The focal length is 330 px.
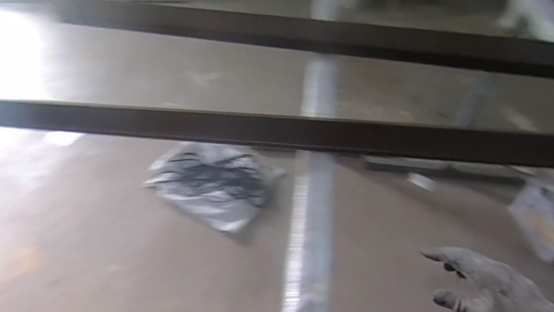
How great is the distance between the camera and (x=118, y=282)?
4.470 feet

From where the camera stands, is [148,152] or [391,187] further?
[148,152]

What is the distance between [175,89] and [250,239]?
1.073 meters

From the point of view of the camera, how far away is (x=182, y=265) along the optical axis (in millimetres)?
1446

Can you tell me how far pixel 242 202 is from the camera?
5.232 ft

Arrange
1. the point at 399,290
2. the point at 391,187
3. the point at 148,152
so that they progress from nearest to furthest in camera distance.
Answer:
the point at 399,290, the point at 391,187, the point at 148,152

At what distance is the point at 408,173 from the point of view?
1.677 metres

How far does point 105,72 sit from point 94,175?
0.711 metres

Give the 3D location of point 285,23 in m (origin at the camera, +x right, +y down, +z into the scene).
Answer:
(0.023, -0.377, 0.948)

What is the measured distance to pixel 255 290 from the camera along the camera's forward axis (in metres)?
1.386

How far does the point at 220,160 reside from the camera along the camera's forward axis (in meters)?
1.787

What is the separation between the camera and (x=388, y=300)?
1242 mm

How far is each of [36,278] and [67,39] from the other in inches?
59.00

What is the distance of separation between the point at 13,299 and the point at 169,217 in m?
0.641

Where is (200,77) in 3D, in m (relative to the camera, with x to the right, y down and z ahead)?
(-0.443, -0.459, 1.946)

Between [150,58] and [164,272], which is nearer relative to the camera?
[164,272]

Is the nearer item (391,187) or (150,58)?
(391,187)

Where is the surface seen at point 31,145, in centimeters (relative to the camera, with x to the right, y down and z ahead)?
(-137.0, -5.8, 186.2)

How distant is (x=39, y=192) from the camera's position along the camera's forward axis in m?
1.811

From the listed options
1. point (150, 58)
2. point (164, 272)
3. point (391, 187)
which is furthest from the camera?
point (150, 58)

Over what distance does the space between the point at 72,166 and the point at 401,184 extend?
5.819 ft

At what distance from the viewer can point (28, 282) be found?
130.3cm

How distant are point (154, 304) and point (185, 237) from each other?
0.302 m
